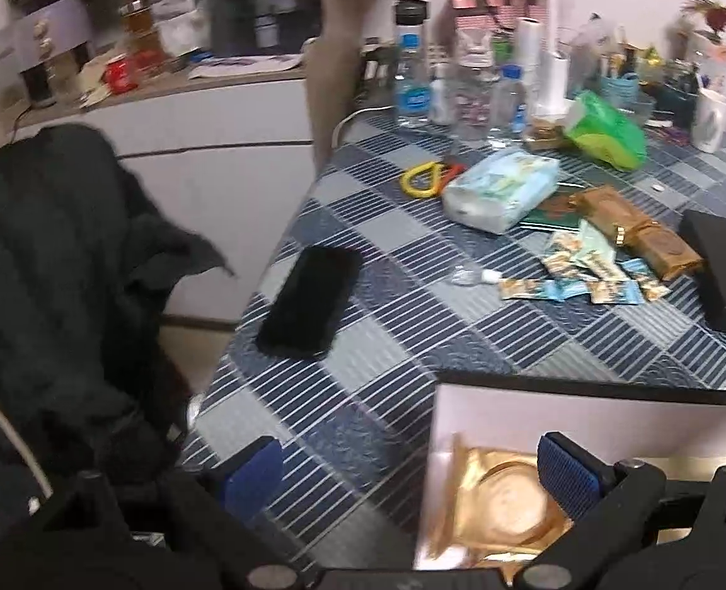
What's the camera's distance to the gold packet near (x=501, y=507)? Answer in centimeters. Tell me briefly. Somewhere near 26.2 centimetres.
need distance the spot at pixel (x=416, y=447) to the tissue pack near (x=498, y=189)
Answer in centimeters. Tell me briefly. Estimated: 32.1 centimetres.
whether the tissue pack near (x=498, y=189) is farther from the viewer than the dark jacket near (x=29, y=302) Yes.
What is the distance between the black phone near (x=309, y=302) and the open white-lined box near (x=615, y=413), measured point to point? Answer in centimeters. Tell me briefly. I get 32.0 centimetres.
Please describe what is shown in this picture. A gripper with blue pads is positioned over a cluttered table with a blue and grey checked covering, which holds a phone, bottles, small wrapped items and an open box containing a gold packet, while dark fabric is draped to the left.
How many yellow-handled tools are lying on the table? There is one yellow-handled tool on the table.
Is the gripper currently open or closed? The gripper is open.
